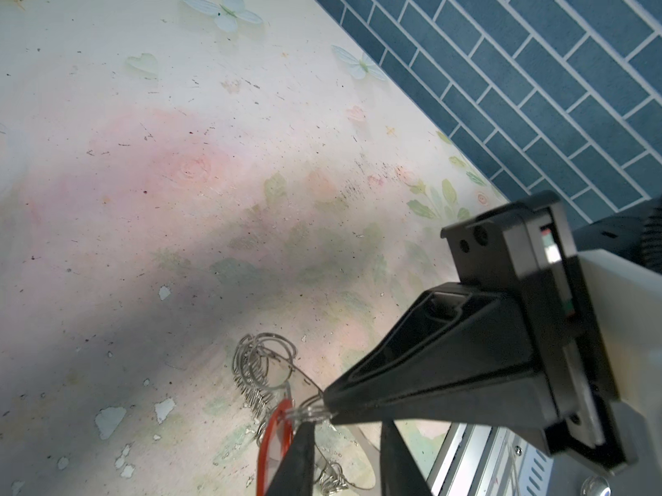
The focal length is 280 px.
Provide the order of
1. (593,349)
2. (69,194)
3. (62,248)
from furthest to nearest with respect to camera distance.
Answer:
(69,194)
(62,248)
(593,349)

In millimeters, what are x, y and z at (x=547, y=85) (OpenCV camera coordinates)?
(352, -246, 449)

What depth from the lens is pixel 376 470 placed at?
0.250 meters

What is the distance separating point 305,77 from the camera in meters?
0.469

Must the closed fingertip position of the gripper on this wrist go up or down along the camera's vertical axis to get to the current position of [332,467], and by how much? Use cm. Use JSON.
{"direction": "down", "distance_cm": 13.0}

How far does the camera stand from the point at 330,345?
290 millimetres

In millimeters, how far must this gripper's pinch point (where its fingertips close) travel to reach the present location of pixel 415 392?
28

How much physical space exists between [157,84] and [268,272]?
0.262 meters

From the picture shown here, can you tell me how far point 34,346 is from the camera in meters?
0.217

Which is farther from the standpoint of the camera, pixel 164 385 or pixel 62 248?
pixel 62 248

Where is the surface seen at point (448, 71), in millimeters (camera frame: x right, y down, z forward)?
(224, -310, 533)

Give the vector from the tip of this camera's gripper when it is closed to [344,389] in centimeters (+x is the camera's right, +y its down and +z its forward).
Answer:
(0.0, -0.2, 1.9)

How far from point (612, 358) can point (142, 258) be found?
325 millimetres

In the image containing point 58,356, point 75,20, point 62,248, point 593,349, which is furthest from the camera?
point 75,20

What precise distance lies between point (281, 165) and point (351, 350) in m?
0.235

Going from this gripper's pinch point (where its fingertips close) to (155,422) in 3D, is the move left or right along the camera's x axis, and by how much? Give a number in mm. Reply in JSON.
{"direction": "left", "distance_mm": 143}

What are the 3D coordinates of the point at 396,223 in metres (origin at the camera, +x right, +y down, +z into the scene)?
(0.096, -0.031, 0.399)

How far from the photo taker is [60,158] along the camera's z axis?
11.26 inches

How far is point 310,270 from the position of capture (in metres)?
0.320

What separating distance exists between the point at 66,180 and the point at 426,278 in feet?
1.319

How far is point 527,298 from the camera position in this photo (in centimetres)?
8.9

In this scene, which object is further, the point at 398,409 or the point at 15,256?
the point at 15,256

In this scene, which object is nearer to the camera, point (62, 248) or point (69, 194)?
point (62, 248)

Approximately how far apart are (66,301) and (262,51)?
1.343 ft

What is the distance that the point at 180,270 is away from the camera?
0.276 metres

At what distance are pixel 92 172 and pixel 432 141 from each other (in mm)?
489

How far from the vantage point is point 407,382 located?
100mm
